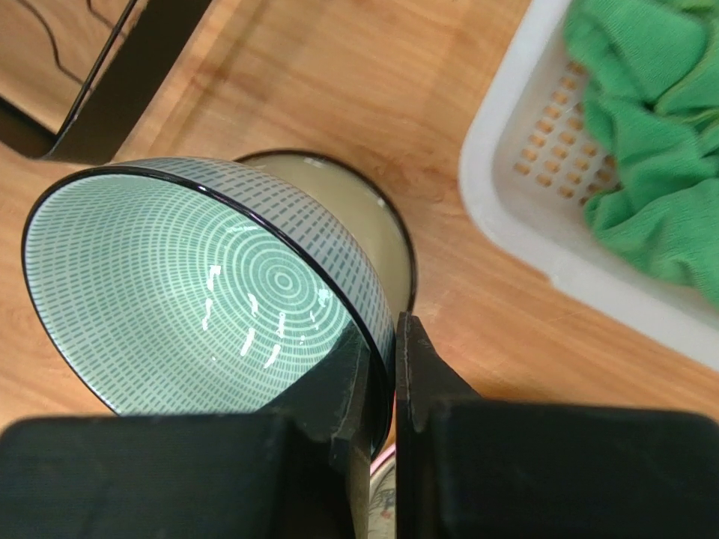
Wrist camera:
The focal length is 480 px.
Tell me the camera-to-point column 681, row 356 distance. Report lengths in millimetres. Approximately 318 mm.
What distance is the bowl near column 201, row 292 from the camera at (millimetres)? Approximately 171 mm.
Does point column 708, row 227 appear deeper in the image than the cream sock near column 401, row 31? The camera can't see the cream sock from here.
